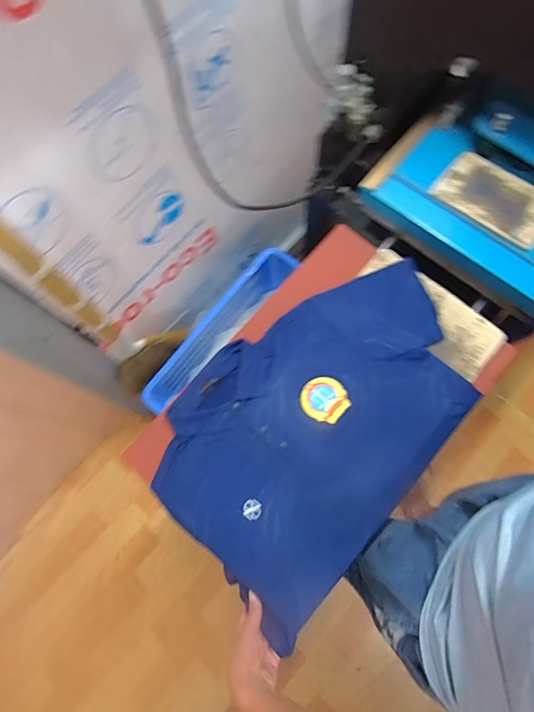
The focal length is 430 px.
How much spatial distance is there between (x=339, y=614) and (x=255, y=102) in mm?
1464

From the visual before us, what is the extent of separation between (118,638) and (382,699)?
0.846m

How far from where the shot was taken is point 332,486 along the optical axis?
2.289 feet

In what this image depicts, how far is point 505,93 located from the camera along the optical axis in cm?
82.3

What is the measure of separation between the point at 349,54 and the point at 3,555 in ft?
5.621

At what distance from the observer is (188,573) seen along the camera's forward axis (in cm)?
141.5

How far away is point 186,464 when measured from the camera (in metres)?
0.728

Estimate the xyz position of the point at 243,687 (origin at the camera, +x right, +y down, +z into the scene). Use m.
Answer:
(-0.031, 0.439, 0.564)

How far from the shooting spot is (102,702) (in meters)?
1.342

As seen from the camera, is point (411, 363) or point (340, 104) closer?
point (411, 363)

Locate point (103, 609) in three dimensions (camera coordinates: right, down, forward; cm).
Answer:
(-54.2, 84.1, 141.3)

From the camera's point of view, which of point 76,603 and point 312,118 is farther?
point 76,603

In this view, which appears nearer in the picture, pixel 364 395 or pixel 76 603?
pixel 364 395

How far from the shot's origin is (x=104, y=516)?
1.461 metres

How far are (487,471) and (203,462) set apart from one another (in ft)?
3.632

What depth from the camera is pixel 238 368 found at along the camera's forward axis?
754mm

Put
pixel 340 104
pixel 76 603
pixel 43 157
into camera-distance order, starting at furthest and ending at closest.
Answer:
pixel 76 603 → pixel 340 104 → pixel 43 157

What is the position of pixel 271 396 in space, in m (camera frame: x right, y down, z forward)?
(0.009, 0.070, 0.743)

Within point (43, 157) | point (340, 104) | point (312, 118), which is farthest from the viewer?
point (312, 118)

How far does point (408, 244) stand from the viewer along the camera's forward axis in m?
0.862

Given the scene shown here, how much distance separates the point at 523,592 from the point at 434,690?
0.843 ft

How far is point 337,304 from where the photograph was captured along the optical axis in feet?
2.566

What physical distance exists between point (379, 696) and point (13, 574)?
47.93 inches
